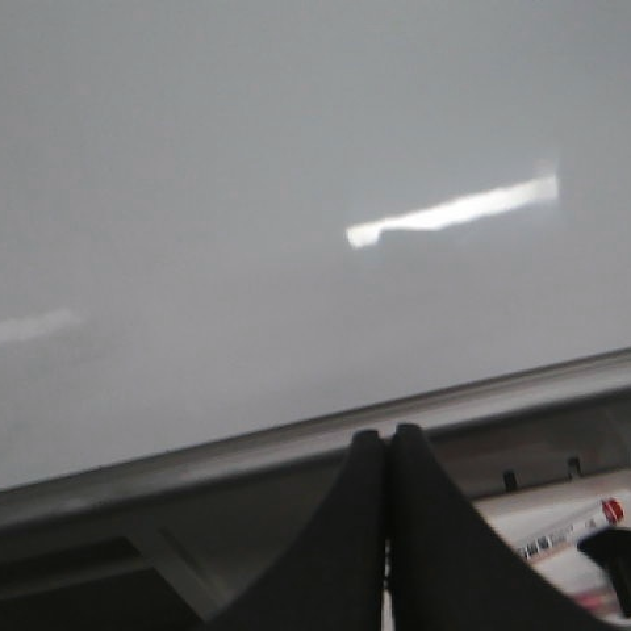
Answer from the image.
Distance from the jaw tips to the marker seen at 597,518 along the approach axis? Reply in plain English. About 23.5 centimeters along the axis.
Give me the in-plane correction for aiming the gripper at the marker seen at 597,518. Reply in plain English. 13.4 centimeters right and 20.2 centimeters down, then it's aligned.
